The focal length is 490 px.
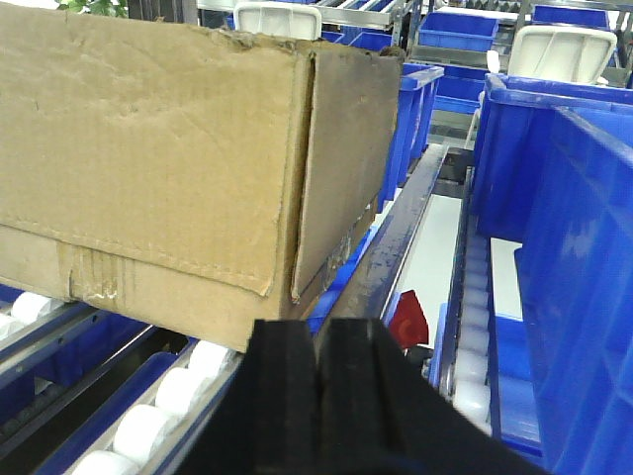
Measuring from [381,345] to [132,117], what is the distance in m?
0.240

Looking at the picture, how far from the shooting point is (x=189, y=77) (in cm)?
26.9

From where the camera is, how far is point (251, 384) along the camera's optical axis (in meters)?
0.088

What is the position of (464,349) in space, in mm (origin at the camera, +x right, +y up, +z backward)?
(116, -100, -383)

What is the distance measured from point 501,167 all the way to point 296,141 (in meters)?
0.378

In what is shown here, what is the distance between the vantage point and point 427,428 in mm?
74

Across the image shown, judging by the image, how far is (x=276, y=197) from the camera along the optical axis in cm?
27.6

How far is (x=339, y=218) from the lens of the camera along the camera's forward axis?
0.396 metres

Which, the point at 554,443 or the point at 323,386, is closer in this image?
the point at 323,386

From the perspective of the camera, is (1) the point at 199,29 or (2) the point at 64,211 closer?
(1) the point at 199,29

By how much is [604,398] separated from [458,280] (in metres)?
0.269

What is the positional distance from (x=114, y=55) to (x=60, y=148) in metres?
0.076

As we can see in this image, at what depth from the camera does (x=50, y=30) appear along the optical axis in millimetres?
289

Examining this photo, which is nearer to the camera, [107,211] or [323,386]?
[323,386]

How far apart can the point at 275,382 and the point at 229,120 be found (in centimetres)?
20.4

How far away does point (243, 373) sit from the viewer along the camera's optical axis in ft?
0.300

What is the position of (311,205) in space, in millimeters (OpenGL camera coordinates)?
(-3, 10, -298)

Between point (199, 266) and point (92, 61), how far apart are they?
13.6cm

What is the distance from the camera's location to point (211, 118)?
0.272 meters

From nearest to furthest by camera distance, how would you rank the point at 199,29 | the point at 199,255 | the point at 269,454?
1. the point at 269,454
2. the point at 199,29
3. the point at 199,255

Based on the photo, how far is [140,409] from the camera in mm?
283

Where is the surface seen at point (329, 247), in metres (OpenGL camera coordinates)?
(0.011, -0.020, -0.382)

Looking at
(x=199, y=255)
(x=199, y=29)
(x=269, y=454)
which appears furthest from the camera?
(x=199, y=255)
